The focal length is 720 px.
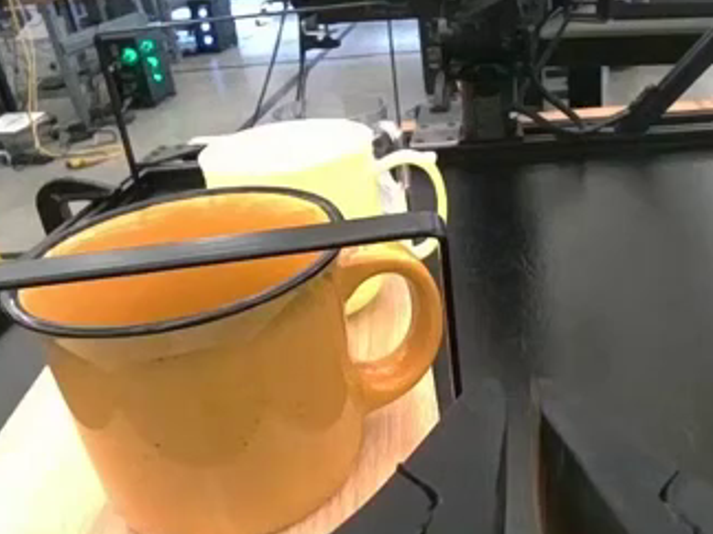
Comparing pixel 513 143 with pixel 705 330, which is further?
pixel 513 143

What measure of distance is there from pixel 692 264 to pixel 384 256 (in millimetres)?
299

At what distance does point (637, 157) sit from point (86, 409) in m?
0.584

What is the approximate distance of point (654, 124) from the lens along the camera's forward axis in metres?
0.703

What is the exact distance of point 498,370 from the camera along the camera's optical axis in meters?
0.407

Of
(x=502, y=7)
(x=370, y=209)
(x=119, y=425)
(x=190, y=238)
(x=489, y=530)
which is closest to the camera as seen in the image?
(x=489, y=530)

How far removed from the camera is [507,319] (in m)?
0.454

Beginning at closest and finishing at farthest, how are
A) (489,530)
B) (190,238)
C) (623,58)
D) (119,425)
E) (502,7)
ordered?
1. (489,530)
2. (119,425)
3. (190,238)
4. (502,7)
5. (623,58)

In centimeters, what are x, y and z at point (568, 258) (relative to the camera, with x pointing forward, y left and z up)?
(51.3, -15.8, 0.7)

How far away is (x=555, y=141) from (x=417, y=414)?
18.16 inches

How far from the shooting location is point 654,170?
2.087 ft

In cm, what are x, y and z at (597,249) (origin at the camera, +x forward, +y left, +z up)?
(51.7, -18.1, 1.3)

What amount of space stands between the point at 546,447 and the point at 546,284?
0.409 metres

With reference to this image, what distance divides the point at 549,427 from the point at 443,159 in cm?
65.0

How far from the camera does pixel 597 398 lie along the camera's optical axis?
37.0 centimetres

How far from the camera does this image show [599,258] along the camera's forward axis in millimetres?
506

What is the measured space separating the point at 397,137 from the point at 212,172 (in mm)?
443

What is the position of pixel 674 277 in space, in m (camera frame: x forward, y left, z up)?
(0.464, -0.218, -0.007)

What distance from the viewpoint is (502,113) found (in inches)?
28.06

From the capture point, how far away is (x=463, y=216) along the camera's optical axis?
0.607m

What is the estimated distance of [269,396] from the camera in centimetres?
23.4

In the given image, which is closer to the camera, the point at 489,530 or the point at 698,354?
the point at 489,530
